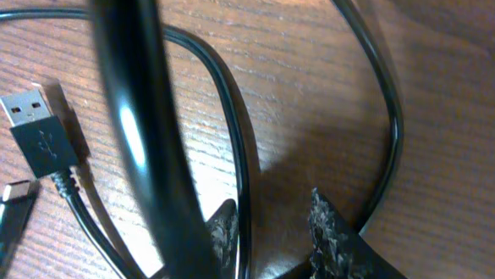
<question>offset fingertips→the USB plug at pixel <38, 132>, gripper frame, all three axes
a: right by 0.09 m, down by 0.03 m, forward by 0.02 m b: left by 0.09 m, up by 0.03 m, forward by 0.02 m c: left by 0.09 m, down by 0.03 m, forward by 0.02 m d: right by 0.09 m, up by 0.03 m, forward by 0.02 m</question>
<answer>b</answer>
